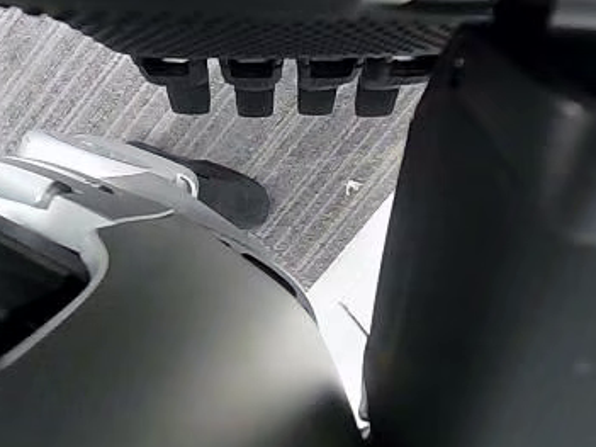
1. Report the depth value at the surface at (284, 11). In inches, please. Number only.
2.3
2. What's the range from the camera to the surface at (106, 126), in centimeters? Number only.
58.0
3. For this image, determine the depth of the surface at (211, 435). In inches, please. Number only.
2.7
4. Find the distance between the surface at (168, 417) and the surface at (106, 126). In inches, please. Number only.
22.5
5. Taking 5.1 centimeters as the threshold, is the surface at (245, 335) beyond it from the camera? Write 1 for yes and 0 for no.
1
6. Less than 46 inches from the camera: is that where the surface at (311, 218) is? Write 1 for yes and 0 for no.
1
